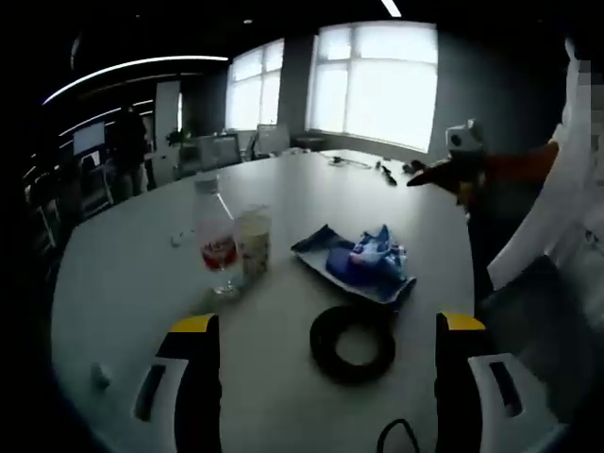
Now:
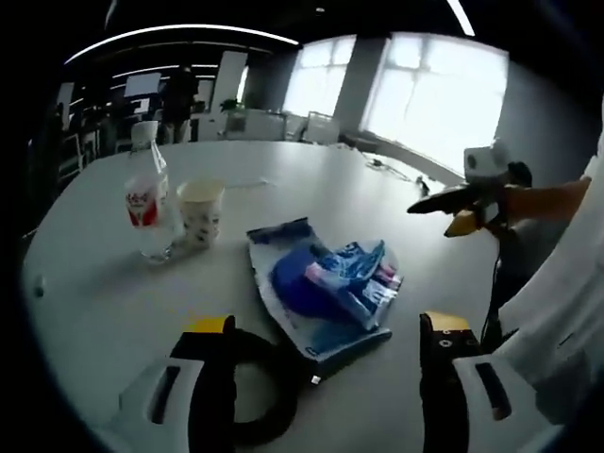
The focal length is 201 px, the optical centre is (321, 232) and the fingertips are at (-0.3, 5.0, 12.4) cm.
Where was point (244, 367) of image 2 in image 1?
[347, 332]
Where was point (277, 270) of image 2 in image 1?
[331, 265]
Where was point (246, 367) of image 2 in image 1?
[348, 331]
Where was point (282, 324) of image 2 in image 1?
[358, 293]
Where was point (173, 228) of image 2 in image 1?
[241, 262]
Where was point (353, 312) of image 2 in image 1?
[390, 273]
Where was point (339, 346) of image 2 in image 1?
[395, 292]
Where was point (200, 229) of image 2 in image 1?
[264, 256]
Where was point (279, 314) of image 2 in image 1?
[352, 289]
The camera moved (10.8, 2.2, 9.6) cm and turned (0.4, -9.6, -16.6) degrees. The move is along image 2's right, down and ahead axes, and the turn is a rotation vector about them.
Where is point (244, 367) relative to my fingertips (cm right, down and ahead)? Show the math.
Same point in image 1: (347, 332)
Lens distortion: too large to triangulate
Estimated depth ≈ 13.9 cm
Right of the camera ≈ -6.9 cm
Down from the camera ≈ 12.0 cm
From the fingertips = (right, down, depth) - fingertips = (-6.9, 12.0, 13.9) - (-0.3, 5.0, 12.4) = (-6.6, 7.0, 1.5) cm
Would closing now pinch that exact spot? no
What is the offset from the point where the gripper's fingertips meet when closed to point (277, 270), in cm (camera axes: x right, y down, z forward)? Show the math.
Same point in image 1: (331, 265)
Lens distortion: small
With the camera's turn undone = (331, 265) rotated by (-0.4, 9.6, 16.6) degrees = (355, 273)
Disparity in x = 355 - 277 = 78 px
Pixels from centre = 355 - 321 = 34 px
Depth = (focal length * move right - pixels from centre * move ahead) / disparity = (201 * 10.8 - 34 * 9.6) / 78 = (2170.8 - 326.4) / 78 = 1844.4 / 78 = 23.6 cm
Right of the camera ≈ -5.3 cm
Down from the camera ≈ 4.6 cm
From the fingertips = (right, down, depth) - fingertips = (-5.3, 4.6, 23.6) - (-0.3, 5.0, 12.4) = (-5.0, -0.4, 11.2) cm
Would closing now pinch that exact spot? no
